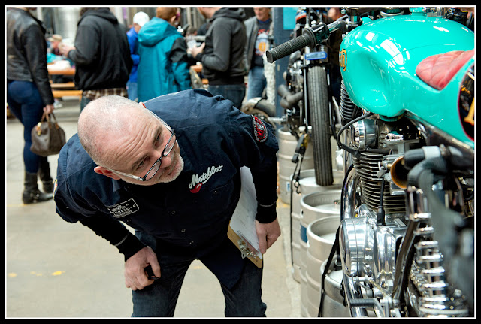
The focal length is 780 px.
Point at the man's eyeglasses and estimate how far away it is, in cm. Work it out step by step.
Location: (159, 159)
Edges: (137, 180), (173, 130)
Apparent size = √((173 − 137)² + (180 − 130)²) = 62 px
Actual size ≈ 14.7 cm
Distance from the camera = focal length × actual size ÷ apparent size = 780 × 14.7 ÷ 62 = 184.9 cm
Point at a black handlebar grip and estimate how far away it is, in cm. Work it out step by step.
Location: (288, 48)
Edges: (267, 58), (310, 37)
Apparent size = √((310 − 267)² + (58 − 37)²) = 48 px
Actual size ≈ 11.7 cm
Distance from the camera = focal length × actual size ÷ apparent size = 780 × 11.7 ÷ 48 = 190.1 cm
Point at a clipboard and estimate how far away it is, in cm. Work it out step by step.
Location: (246, 220)
Edges: (243, 167), (250, 260)
Apparent size = √((250 − 243)² + (260 − 167)²) = 93 px
Actual size ≈ 25.5 cm
Distance from the camera = focal length × actual size ÷ apparent size = 780 × 25.5 ÷ 93 = 213.9 cm
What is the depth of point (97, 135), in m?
1.834
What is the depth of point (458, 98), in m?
1.532
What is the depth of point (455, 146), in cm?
155.7
